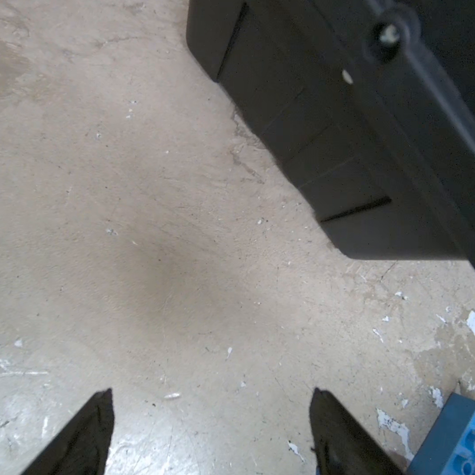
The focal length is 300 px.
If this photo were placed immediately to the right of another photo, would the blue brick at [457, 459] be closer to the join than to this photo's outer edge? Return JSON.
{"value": "no"}
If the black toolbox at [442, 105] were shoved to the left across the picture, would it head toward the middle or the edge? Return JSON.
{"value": "the middle"}
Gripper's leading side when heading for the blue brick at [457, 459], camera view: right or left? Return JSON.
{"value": "right"}
